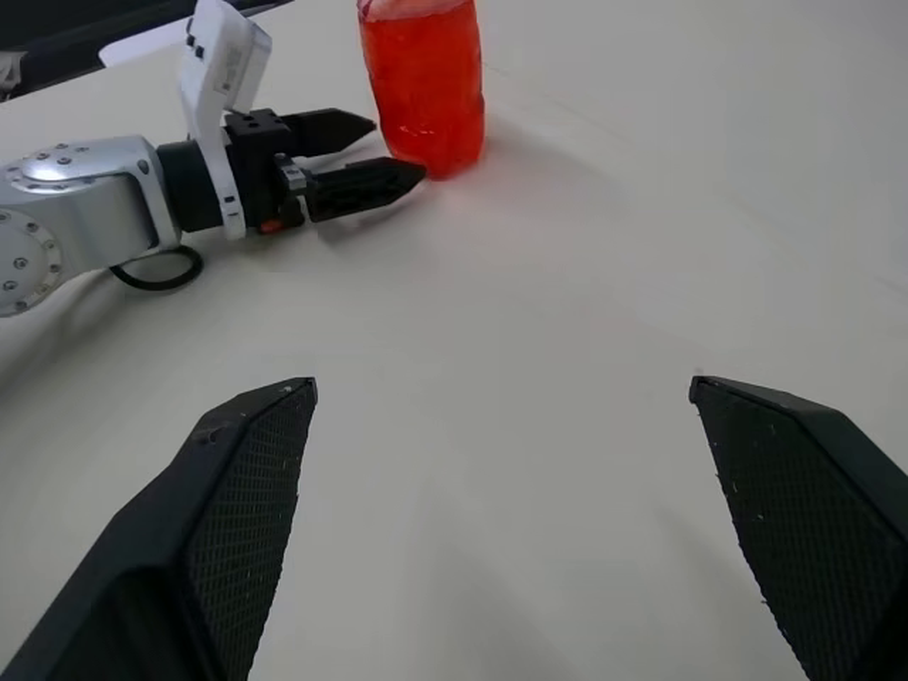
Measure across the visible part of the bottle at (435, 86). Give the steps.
Physical size: about 6.6 cm
Edge pixels: (374, 92), (481, 83)
Size in the image = sqrt((481 - 374)^2 + (92 - 83)^2) = 107 px
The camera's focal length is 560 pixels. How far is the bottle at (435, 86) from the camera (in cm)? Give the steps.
Distance from the camera = focal length * physical size / size in the image = 560 * 6.6 / 107 = 34.5 cm
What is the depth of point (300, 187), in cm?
30.3
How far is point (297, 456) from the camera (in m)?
0.092
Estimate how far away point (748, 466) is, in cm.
8.5
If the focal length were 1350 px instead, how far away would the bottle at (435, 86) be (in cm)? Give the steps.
Distance from the camera = focal length * physical size / size in the image = 1350 * 6.6 / 107 = 83.3 cm
